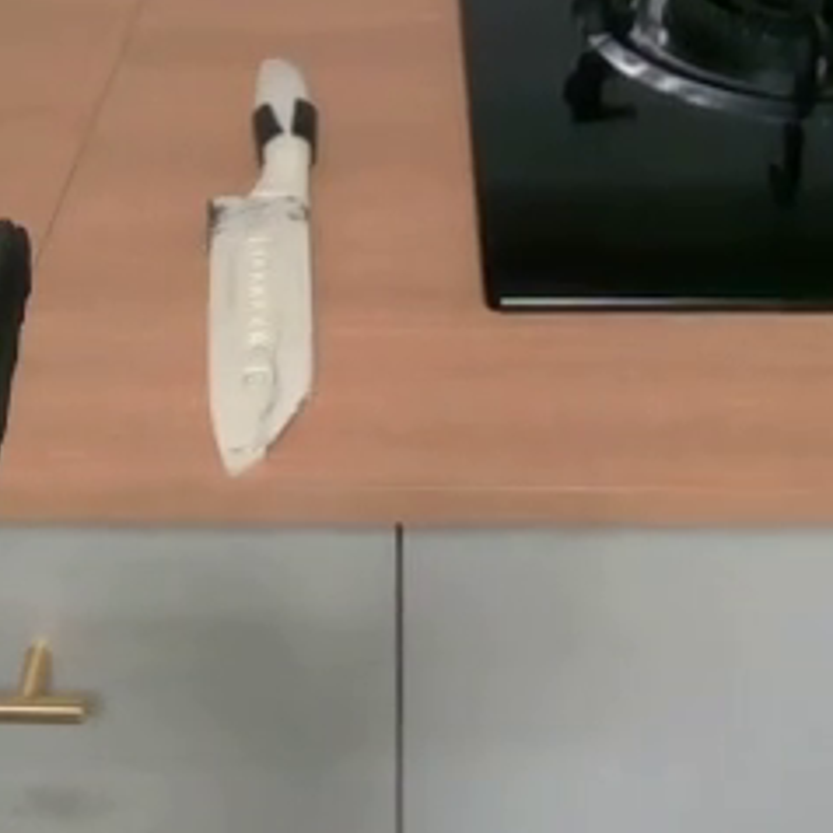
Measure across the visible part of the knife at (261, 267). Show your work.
Actual size ≈ 3.8 cm
Edges: (212, 267), (310, 268)
Apparent size = √((310 - 212)² + (268 - 267)²) = 98 px
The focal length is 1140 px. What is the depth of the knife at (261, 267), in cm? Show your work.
Distance from the camera = focal length × actual size / apparent size = 1140 × 3.8 / 98 = 44.2 cm
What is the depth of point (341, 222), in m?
0.484
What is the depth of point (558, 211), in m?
0.481
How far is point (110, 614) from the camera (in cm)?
48.2
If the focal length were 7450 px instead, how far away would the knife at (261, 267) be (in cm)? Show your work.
Distance from the camera = focal length × actual size / apparent size = 7450 × 3.8 / 98 = 288.9 cm
